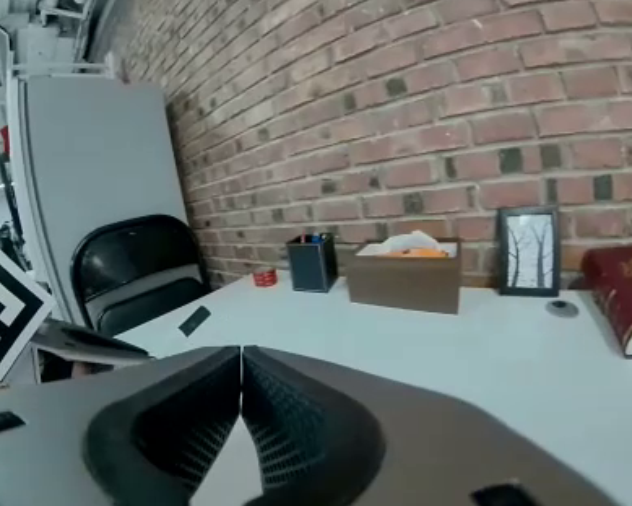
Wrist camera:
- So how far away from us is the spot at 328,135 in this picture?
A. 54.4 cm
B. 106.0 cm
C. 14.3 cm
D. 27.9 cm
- A
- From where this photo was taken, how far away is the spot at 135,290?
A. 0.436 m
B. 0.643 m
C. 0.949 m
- B
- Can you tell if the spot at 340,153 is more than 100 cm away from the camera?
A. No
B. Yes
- A
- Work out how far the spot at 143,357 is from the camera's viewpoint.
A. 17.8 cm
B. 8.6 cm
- A
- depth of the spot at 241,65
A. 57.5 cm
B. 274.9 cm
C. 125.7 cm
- A
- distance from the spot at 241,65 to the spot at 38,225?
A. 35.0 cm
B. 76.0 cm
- B
